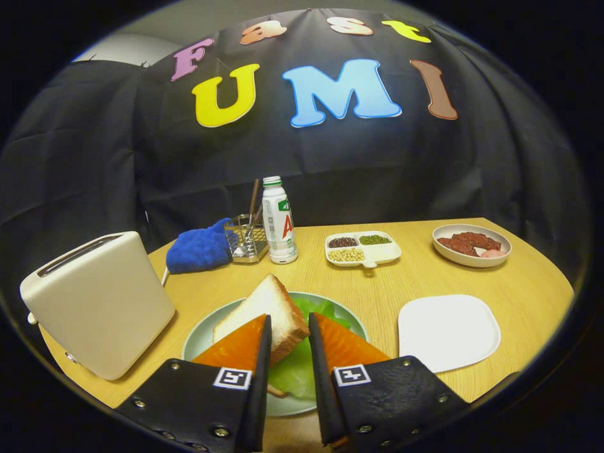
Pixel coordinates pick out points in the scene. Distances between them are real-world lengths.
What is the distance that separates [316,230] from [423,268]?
14.98 inches

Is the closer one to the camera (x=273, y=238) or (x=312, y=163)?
(x=273, y=238)

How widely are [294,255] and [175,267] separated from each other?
286 mm

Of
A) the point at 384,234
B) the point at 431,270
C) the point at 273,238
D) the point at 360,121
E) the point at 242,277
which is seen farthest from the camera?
the point at 360,121

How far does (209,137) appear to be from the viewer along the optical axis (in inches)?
25.68

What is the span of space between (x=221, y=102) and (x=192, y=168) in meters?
0.331

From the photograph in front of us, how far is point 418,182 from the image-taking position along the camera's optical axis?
0.579 m

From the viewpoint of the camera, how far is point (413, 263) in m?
0.358

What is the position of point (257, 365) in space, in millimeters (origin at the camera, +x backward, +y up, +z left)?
(-72, -76, 20)

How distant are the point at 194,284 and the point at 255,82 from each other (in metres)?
0.784

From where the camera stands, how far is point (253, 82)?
1.806ft

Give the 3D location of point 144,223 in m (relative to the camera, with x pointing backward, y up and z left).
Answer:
(-0.841, 0.027, 0.838)

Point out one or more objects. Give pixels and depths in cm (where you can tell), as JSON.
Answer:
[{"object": "cream toaster", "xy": [97, 301]}, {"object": "white bottle", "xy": [279, 221], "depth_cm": 41.4}, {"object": "small wire basket", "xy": [248, 243]}, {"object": "table", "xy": [384, 284], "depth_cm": 30.9}, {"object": "pale green plate", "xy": [195, 342], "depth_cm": 16.7}, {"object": "white tray", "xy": [448, 331]}]

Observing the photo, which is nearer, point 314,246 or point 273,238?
point 273,238

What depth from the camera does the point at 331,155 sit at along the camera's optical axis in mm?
601

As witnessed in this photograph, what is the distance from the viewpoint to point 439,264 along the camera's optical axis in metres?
0.328

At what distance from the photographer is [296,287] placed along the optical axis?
1.100ft

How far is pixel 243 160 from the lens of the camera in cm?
66.6
